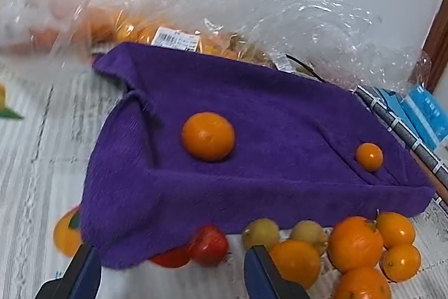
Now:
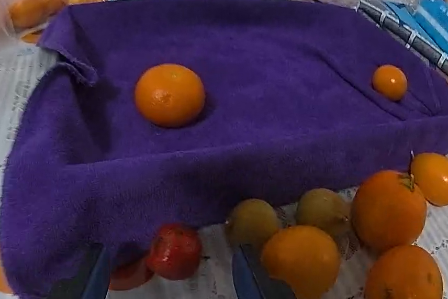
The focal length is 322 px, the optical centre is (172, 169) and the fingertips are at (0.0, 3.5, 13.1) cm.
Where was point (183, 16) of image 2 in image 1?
[214, 74]
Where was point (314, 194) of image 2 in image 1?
[305, 223]
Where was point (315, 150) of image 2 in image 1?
[307, 194]
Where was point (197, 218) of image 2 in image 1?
[225, 225]
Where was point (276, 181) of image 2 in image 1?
[280, 210]
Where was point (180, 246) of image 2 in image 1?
[216, 241]
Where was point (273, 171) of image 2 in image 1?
[278, 204]
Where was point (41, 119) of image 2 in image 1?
[120, 132]
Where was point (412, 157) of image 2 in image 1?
[377, 213]
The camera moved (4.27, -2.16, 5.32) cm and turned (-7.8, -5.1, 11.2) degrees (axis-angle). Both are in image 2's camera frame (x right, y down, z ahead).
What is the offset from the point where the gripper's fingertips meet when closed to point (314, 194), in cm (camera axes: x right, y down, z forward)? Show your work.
In image 1: (305, 223)
Lens distortion: large, but it mostly cancels out here
Without the rotation = (305, 223) rotated by (7.8, 5.1, -11.2) degrees = (343, 150)
Parallax in y = 150 - 194 = -44 px
Pixels from centre = 150 - 169 = -19 px
Depth = (focal length * move down - pixels from centre * move ahead) / parallax = (322 * (-2.16) - (-19) * 5.32) / (-44) = (-695.52 - (-101.08)) / (-44) = -594.44 / (-44) = 13.5 cm
Right of the camera ~ 6.4 cm
Down from the camera ~ 1.1 cm
From the fingertips = (right, down, depth) - fingertips = (6.4, 1.1, 13.5) - (0.0, 3.5, 13.1) = (6.4, -2.4, 0.4) cm
If I closed now, would that point be between the fingertips? no
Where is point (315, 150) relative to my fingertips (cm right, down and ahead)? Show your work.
In image 1: (307, 194)
Lens distortion: large, but it mostly cancels out here
Without the rotation = (307, 194) rotated by (7.8, 5.1, -11.2) degrees = (341, 120)
Parallax in y = 120 - 150 = -30 px
Pixels from centre = 120 - 169 = -49 px
Depth = (focal length * move down - pixels from centre * move ahead) / parallax = (322 * (-2.16) - (-49) * 5.32) / (-30) = (-695.52 - (-260.68)) / (-30) = -434.84 / (-30) = 14.5 cm
Right of the camera ~ 6.9 cm
Down from the camera ~ -0.9 cm
From the fingertips = (right, down, depth) - fingertips = (6.9, -0.9, 14.5) - (0.0, 3.5, 13.1) = (6.9, -4.4, 1.4) cm
If I closed now, would that point be between the fingertips? no
